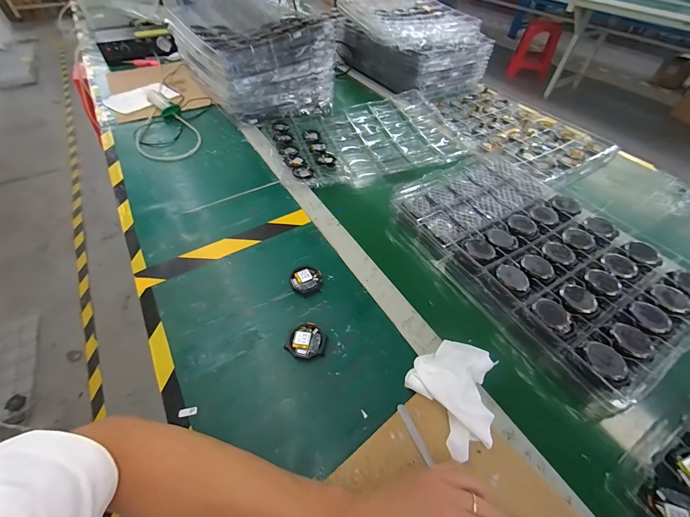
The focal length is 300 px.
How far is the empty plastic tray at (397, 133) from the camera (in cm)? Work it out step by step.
Edge pixels: (341, 171), (460, 138)
True size ≈ 30.6 cm
Apparent size = √((460 - 341)² + (171 - 138)²) = 123 px
Depth = focal length × true size / apparent size = 300 × 30.6 / 123 = 74.6 cm
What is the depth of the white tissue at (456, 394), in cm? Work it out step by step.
Edge pixels: (455, 341), (455, 460)
True size ≈ 13.5 cm
Apparent size = 460 - 341 = 119 px
Depth = focal length × true size / apparent size = 300 × 13.5 / 119 = 34.0 cm
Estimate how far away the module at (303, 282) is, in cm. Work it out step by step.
Edge pixels: (289, 281), (322, 281)
True size ≈ 5.2 cm
Apparent size = 322 - 289 = 33 px
Depth = focal length × true size / apparent size = 300 × 5.2 / 33 = 47.3 cm
